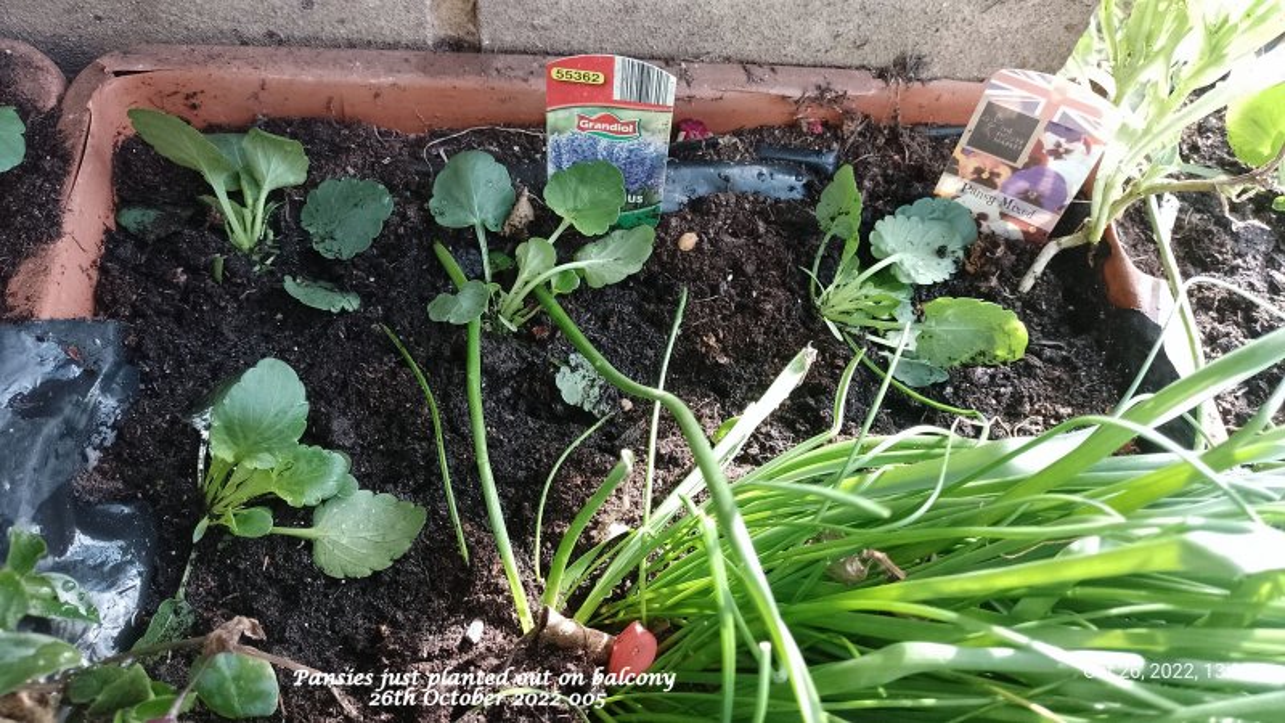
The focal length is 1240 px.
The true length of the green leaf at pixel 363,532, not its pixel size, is 0.05 m.
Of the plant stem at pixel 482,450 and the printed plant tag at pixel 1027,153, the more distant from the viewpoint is the printed plant tag.
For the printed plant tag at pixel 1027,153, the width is 0.07 m.
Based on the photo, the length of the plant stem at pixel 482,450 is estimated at 0.17 m.
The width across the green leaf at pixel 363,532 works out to 0.03 m.
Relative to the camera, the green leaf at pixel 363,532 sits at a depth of 0.55 m.
